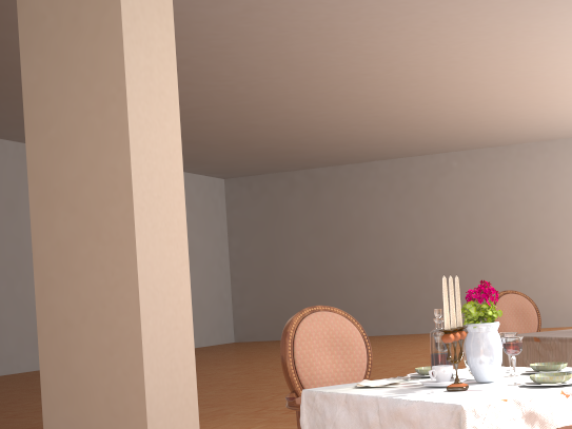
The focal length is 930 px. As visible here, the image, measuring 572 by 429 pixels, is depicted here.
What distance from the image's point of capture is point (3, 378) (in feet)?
49.4

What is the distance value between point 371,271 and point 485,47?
10072mm

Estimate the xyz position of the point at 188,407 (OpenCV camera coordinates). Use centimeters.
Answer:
(-72, 143, 691)

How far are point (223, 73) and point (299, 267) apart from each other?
1010 cm

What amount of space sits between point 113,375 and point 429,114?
10671 mm

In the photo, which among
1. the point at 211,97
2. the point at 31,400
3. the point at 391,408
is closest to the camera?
the point at 391,408

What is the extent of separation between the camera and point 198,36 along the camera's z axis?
10.9m

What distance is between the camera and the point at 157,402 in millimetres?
6580

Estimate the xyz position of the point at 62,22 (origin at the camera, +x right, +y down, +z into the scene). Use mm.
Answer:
(-1566, -1345, 6922)

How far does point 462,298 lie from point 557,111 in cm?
548

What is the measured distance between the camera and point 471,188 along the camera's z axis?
805 inches

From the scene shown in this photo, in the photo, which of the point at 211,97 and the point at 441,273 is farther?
the point at 441,273

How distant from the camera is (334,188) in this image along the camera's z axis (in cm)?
2191

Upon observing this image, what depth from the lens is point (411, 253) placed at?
21.0 m

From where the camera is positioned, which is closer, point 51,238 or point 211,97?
point 51,238

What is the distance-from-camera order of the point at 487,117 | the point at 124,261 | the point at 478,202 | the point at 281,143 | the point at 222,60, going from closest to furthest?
the point at 124,261
the point at 222,60
the point at 487,117
the point at 281,143
the point at 478,202

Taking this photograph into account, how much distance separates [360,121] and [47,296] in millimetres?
10400

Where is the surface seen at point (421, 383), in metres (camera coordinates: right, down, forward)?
(0.39, 0.49, 2.67)

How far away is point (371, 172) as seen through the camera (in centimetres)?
2153

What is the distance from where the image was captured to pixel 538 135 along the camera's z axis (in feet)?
62.3

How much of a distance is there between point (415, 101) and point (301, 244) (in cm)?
777

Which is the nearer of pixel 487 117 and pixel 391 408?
pixel 391 408

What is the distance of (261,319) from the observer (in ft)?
74.1
